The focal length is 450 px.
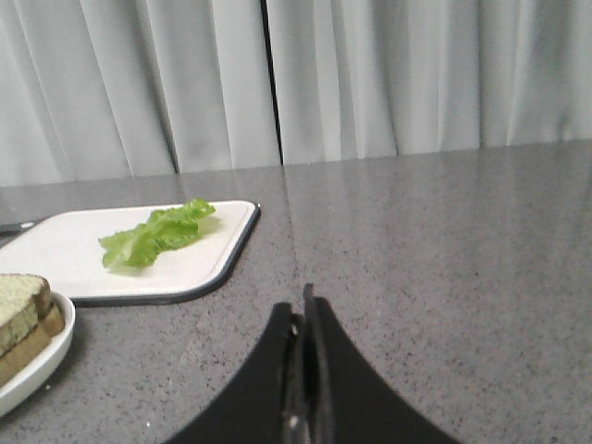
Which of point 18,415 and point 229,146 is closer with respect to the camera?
point 18,415

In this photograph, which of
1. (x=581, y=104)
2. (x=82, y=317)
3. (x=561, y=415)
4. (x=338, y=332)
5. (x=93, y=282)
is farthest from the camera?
(x=581, y=104)

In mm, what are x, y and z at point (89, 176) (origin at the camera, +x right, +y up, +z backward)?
(-378, 65, -850)

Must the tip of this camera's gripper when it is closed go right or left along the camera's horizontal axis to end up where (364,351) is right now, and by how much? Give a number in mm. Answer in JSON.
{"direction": "right", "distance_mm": 47}

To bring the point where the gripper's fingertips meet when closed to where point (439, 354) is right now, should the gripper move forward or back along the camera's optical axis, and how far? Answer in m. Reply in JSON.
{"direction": "forward", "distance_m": 0.191}

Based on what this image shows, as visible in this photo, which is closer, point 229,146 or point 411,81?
point 411,81

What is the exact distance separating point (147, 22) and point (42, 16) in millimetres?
171

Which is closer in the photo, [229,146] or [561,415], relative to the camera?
[561,415]

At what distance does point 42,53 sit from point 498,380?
81.3cm

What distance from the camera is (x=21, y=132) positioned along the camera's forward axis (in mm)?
825

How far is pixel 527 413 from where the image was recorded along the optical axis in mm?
255

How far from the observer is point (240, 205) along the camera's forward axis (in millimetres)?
614

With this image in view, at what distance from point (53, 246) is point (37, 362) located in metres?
0.245

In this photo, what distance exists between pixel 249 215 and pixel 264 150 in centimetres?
25.4

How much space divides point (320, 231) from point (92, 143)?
1.692 feet

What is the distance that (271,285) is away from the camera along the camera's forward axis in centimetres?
41.7

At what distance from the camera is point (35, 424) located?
0.953ft

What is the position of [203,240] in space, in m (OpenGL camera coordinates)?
(-0.102, -0.033, -0.514)

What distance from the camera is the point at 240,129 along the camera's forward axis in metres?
0.790

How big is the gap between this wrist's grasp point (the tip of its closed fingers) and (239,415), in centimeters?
5.0

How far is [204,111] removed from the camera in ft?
2.598

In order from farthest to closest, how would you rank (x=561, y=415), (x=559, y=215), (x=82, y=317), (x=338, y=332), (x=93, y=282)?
(x=559, y=215) > (x=93, y=282) > (x=82, y=317) > (x=561, y=415) > (x=338, y=332)

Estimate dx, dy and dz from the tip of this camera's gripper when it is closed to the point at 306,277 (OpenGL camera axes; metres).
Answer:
(0.010, -0.030, -0.306)

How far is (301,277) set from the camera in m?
0.426

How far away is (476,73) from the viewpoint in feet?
2.339

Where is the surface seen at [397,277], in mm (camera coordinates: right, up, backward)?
(93, -59, -406)

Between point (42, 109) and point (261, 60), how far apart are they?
0.397 meters
